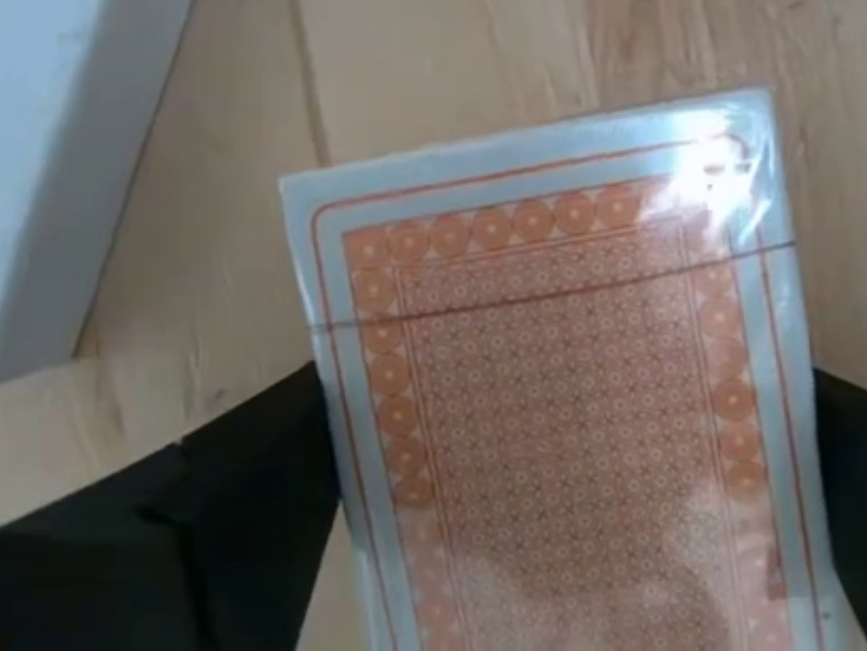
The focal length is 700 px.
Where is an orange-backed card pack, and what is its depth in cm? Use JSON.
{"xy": [569, 418], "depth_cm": 9.4}
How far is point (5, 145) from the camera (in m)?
0.09
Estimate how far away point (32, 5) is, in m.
0.09
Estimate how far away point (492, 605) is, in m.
0.10
